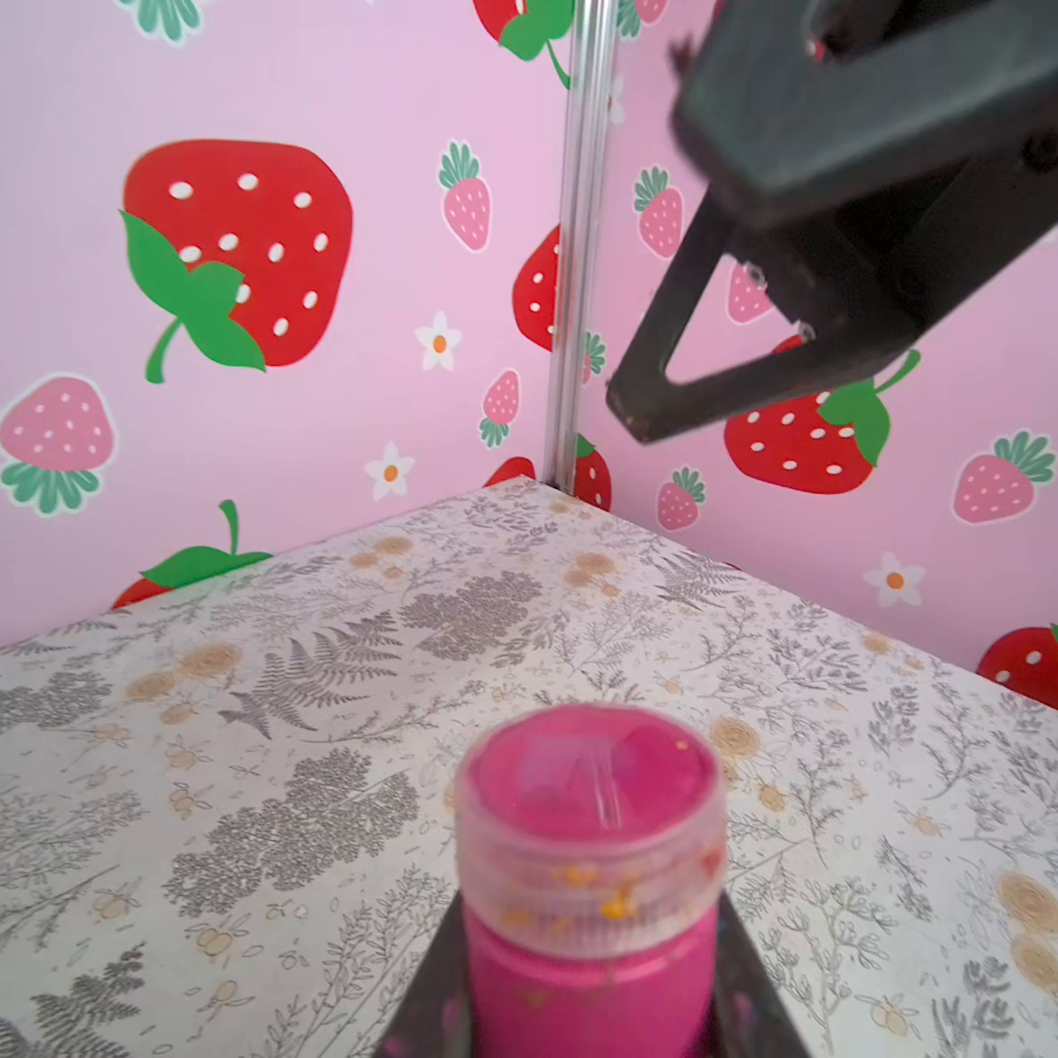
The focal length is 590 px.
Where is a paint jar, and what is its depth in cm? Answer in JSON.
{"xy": [588, 994], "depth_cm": 6.3}
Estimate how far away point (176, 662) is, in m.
0.467
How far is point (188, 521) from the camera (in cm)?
54.8
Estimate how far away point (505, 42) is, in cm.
62.1
